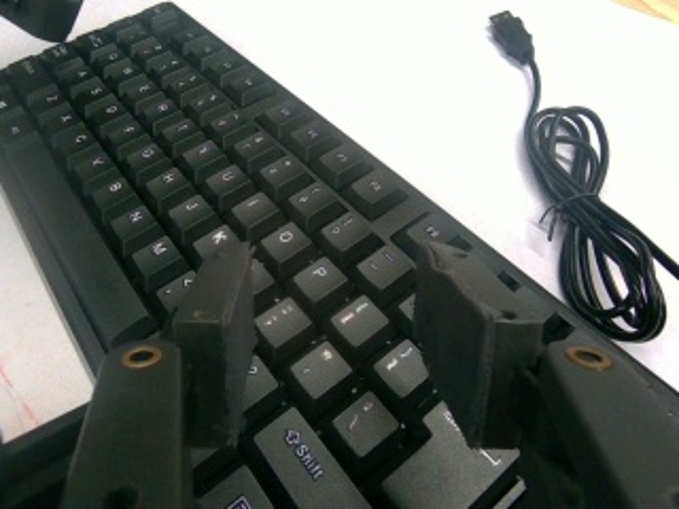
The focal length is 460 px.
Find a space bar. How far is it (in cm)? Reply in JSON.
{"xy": [122, 321], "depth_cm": 14.6}
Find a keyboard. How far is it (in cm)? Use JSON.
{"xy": [164, 160], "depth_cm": 18.7}
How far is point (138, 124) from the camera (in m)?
0.210
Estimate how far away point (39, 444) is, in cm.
6.3
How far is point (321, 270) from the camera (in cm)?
15.0
